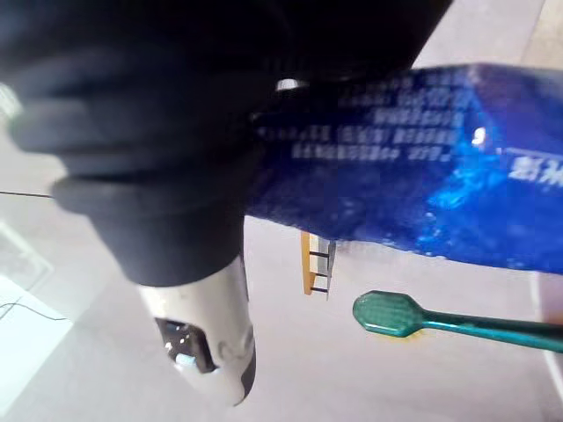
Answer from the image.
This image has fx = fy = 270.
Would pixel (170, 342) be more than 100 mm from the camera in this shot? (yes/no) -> No
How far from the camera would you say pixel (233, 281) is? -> 68 mm
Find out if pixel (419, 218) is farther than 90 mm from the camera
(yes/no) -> No
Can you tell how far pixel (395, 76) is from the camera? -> 63 mm
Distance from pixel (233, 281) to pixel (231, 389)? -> 36 mm
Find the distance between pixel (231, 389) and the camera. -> 78 mm
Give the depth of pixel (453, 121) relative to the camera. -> 62 mm
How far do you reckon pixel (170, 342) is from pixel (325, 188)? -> 57 mm
